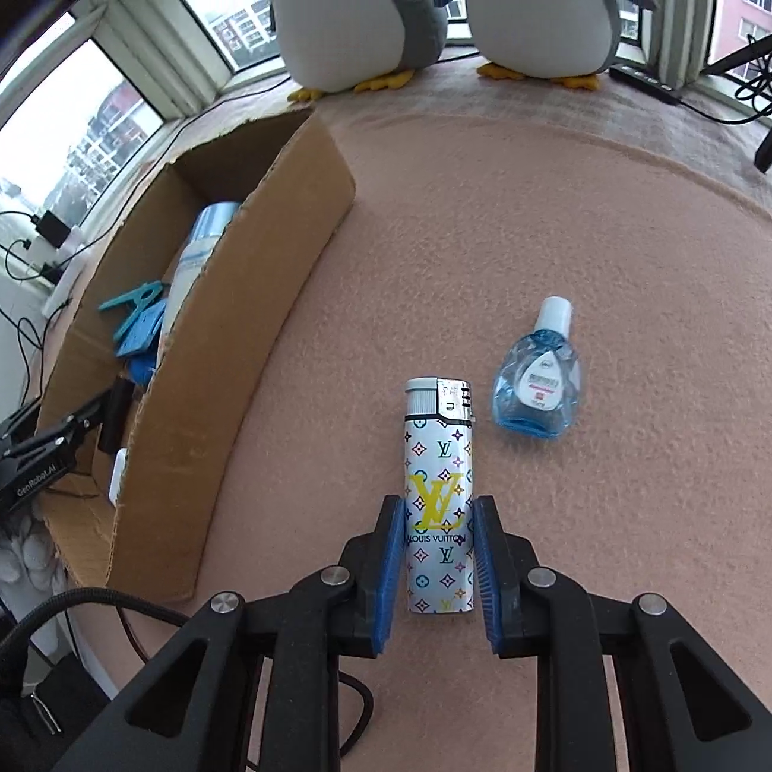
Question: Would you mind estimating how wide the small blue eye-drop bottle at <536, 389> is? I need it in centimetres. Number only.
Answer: 2.8

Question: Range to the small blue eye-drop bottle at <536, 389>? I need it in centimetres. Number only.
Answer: 12.2

